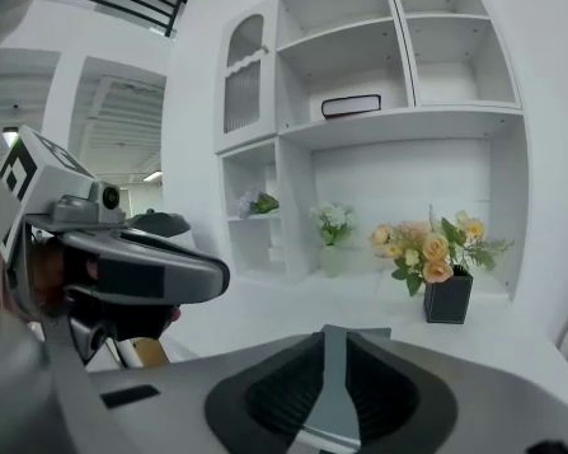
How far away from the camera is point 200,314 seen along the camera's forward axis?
0.56m

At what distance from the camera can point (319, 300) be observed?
544 mm

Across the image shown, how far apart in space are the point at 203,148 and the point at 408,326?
1.41 m

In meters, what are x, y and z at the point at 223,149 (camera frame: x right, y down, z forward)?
(-0.241, -0.295, 0.731)

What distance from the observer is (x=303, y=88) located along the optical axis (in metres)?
0.72

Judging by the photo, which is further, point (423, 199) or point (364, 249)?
point (364, 249)

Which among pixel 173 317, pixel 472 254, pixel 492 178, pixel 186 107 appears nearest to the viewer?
pixel 173 317

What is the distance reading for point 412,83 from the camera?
359 millimetres

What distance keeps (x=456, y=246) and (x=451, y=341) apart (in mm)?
230

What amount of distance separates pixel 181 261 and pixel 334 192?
2.409 ft

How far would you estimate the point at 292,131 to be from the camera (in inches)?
22.45

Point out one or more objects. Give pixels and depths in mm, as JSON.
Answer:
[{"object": "book", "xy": [352, 107], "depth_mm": 450}]

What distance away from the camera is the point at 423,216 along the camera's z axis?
1.925ft

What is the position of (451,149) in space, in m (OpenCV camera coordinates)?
(0.577, -0.297, 0.494)

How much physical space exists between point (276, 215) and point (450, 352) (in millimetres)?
601

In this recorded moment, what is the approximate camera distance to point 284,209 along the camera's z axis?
2.095 ft

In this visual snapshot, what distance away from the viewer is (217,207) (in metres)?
1.22

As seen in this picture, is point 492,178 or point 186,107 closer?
point 492,178
